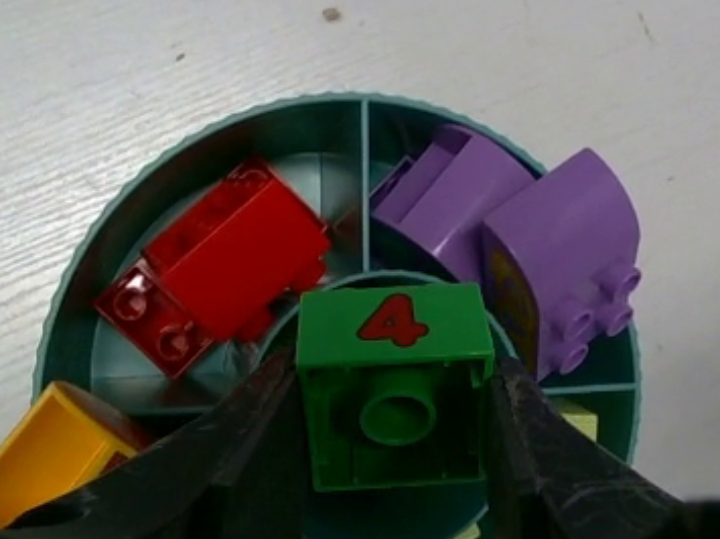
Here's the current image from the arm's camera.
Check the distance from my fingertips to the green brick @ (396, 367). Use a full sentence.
Measured at the fingertips, my distance to the green brick @ (396, 367) is 0.016 metres.
